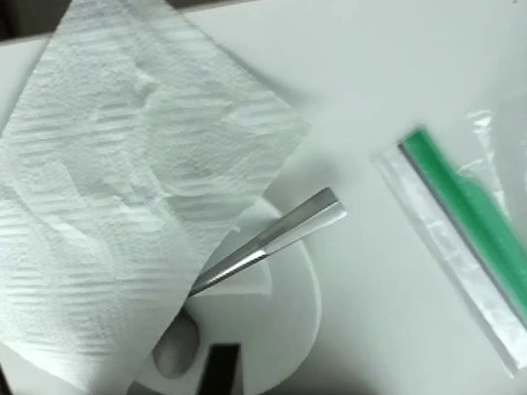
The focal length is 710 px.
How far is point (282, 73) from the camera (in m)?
0.406
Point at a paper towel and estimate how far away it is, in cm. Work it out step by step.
Position in the image: (151, 139)
Edge pixels: (7, 122), (205, 260)
Apparent size = √((205 − 7)² + (260 − 122)²) = 241 px
Actual size ≈ 15.6 cm
Depth = focal length × actual size / apparent size = 710 × 15.6 / 241 = 46.0 cm
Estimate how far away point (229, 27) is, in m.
0.401
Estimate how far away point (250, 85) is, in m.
0.409
